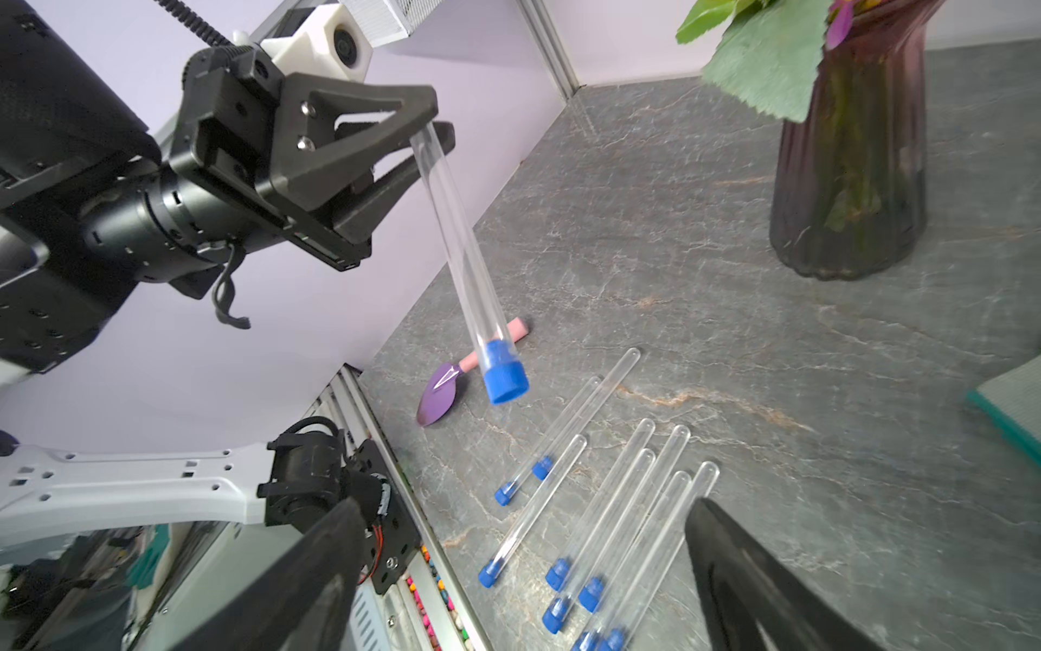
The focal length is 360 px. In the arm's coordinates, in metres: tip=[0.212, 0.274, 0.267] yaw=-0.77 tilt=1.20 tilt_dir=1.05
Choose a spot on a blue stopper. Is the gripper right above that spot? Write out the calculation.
Blue stopper: pixel (515, 378)
Where the gripper would land: (712, 592)
Error right in the image ≈ -0.001 m
Error up in the image ≈ 0.038 m
Image right, in the arm's axes = (cos(yaw), sin(yaw)) = (cos(-0.77), sin(-0.77)) = (0.718, -0.696)
Image up, in the arm's axes = (-sin(yaw), cos(yaw)) = (0.696, 0.718)
Move = error right × image right + error up × image up = -0.001 × (0.718, -0.696) + 0.038 × (0.696, 0.718) = (0.026, 0.028) m
Target = tip + move = (0.212, 0.274) + (0.026, 0.028) = (0.238, 0.302) m
Distance to move = √(0.026² + 0.028²) = 0.038 m
Lined up (within 0.02 m)? 0.038 ≥ 0.02, so no
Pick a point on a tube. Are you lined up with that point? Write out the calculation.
Tube: pixel (609, 493)
Where the gripper would land: (712, 592)
Error right in the image ≈ -0.068 m
Error up in the image ≈ 0.070 m
Image right, in the arm's axes = (cos(yaw), sin(yaw)) = (cos(-0.77), sin(-0.77)) = (0.718, -0.696)
Image up, in the arm's axes = (-sin(yaw), cos(yaw)) = (0.696, 0.718)
Move = error right × image right + error up × image up = -0.068 × (0.718, -0.696) + 0.070 × (0.696, 0.718) = (0.000, 0.098) m
Target = tip + move = (0.212, 0.274) + (0.000, 0.098) = (0.212, 0.372) m
Distance to move = √(0.000² + 0.098²) = 0.098 m
Lined up (within 0.02 m)? 0.098 ≥ 0.02, so no
